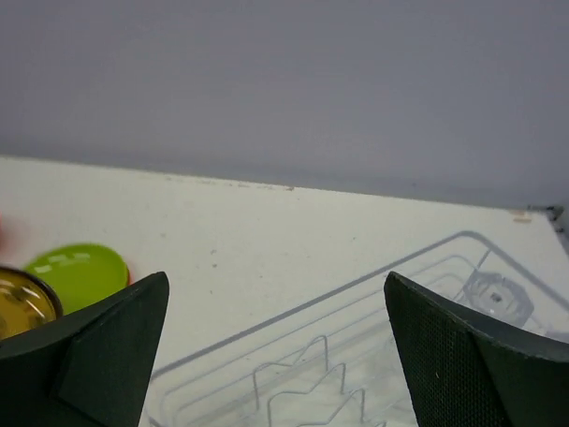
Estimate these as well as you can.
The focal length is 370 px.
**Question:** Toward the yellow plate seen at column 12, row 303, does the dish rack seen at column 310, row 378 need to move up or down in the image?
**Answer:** up

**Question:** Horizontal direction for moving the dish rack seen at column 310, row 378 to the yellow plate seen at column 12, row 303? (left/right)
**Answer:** left

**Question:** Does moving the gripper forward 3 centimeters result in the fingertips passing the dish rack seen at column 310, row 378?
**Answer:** no

